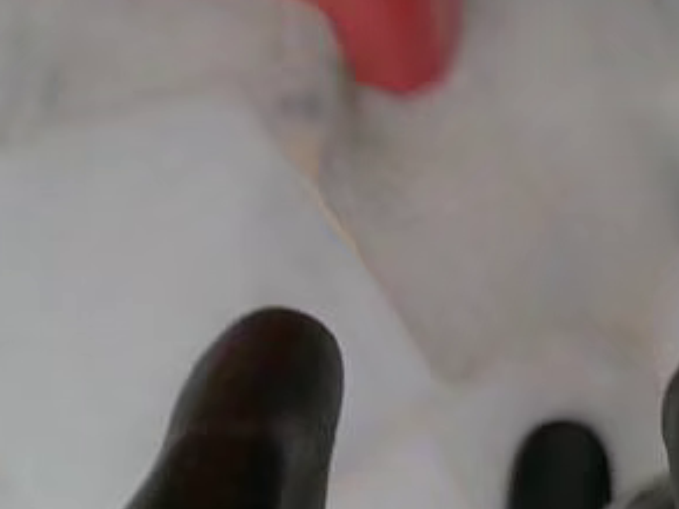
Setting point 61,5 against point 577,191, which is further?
point 61,5

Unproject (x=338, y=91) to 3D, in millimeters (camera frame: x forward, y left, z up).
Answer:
(667, -1, 112)

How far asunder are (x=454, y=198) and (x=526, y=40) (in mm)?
121

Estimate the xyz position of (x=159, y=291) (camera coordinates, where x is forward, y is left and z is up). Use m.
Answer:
(0.668, 0.123, -0.027)

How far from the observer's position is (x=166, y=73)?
2.245 feet

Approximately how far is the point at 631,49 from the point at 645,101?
0.037m

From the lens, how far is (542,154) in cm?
64.4

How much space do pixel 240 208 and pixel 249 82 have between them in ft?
0.288

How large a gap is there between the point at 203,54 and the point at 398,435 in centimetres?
29.8

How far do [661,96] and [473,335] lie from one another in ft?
0.689

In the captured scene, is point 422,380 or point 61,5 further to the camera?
point 61,5

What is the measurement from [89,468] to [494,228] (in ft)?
1.069

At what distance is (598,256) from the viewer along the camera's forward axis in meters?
0.631

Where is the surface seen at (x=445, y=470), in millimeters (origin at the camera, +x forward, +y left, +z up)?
(626, -72, -147)

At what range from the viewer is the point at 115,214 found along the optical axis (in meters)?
0.678

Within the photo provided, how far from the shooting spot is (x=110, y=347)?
66.9cm

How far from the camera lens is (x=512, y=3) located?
0.658 m

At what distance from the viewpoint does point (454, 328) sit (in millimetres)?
638

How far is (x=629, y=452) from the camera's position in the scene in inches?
24.10

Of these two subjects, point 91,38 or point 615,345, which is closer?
point 615,345

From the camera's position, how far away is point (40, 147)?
69.1 cm
